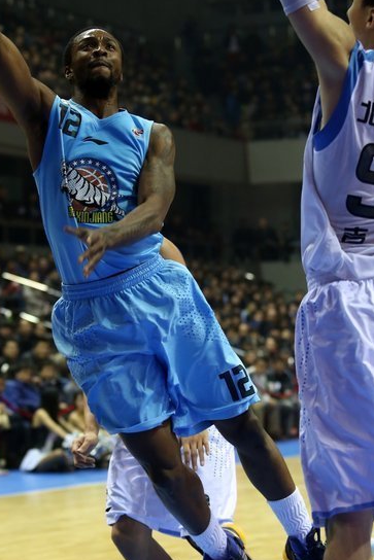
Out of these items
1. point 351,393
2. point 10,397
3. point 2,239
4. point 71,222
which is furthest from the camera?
point 2,239

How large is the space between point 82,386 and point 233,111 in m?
27.2

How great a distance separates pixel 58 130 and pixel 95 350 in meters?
0.80

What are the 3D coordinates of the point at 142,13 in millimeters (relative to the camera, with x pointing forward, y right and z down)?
(32736, -1146, -6887)

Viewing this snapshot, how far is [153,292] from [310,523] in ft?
3.48

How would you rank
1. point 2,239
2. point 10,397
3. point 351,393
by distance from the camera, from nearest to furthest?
point 351,393, point 10,397, point 2,239

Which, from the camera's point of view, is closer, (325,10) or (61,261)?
(325,10)

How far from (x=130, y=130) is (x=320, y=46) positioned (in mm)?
1307

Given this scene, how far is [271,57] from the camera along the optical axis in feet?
104

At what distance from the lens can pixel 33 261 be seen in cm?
2230

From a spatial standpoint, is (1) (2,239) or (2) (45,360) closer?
(2) (45,360)

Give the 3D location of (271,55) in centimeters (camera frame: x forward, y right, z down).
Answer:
(3182, 212, -566)

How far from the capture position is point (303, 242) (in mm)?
3734

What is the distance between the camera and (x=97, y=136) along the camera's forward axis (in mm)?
4576

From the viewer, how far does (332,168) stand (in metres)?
3.61

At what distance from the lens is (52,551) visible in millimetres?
9305

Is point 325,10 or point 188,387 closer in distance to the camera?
point 325,10

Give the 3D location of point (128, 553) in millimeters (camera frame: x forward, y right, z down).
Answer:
(5054, -236, 1097)

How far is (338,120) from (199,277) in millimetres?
22352

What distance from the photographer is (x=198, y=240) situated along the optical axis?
29.3m

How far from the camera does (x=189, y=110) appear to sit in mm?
29798

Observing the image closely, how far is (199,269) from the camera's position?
88.1 feet

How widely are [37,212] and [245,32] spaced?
9931mm
